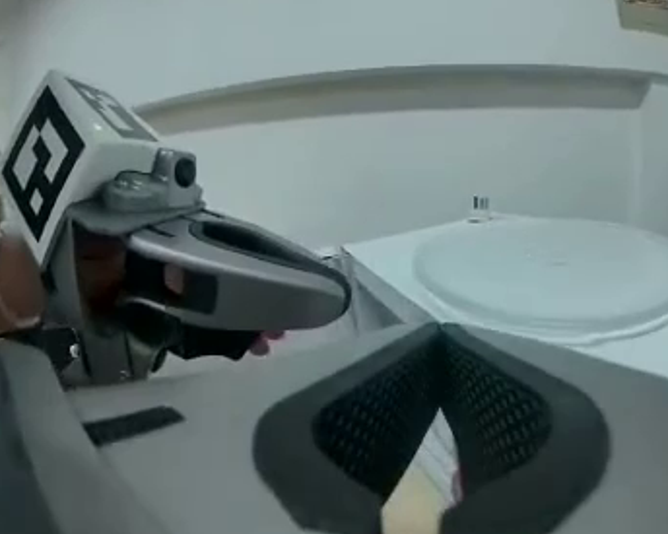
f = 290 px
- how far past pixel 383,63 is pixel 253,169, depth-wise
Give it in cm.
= 46.6
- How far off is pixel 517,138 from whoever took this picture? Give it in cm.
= 97.3
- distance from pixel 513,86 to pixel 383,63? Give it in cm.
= 57.3
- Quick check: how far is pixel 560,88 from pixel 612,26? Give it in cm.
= 37.5
